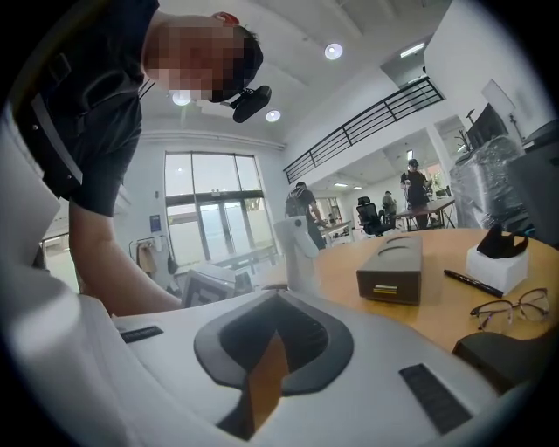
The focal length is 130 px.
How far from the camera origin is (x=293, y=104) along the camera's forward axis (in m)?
5.443

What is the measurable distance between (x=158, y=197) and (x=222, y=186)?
9.334ft

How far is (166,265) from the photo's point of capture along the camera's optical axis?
137.02 inches

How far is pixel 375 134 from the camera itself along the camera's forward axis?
3.723m

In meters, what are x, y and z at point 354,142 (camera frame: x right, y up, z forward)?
(3.113, 3.265, 4.523)

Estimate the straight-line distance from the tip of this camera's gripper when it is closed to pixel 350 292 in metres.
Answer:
0.407

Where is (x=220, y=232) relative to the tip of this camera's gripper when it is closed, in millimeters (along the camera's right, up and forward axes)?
(-2588, -445, 5430)

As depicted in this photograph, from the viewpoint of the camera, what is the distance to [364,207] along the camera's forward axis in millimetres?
3623

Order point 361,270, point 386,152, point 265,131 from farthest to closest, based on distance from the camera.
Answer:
point 265,131, point 386,152, point 361,270

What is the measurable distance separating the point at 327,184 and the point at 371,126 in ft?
12.296

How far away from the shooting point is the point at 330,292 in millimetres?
421

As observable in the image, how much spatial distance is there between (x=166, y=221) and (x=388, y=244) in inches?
231.10

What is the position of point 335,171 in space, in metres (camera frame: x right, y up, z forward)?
(2.552, 2.246, 5.417)

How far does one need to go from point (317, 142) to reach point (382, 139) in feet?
10.007

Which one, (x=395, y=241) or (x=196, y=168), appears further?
(x=196, y=168)

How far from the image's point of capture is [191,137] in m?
4.726

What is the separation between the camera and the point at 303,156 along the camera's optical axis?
6.672 metres

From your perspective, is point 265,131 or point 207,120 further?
point 265,131

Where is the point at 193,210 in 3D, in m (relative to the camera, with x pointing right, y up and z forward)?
(-3.626, 0.452, 4.991)

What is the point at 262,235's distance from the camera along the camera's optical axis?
674.5 centimetres

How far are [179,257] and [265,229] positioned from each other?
4244 millimetres

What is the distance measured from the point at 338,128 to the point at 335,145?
755 millimetres

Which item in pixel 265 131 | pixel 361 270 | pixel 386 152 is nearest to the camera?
pixel 361 270

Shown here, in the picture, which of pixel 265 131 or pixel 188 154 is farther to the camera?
pixel 265 131

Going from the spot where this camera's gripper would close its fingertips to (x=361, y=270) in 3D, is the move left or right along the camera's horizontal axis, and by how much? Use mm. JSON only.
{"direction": "right", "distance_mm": 226}

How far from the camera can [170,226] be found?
4.332 metres

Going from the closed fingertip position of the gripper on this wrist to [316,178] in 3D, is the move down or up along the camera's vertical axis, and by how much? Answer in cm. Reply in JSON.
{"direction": "up", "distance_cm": 220.2}
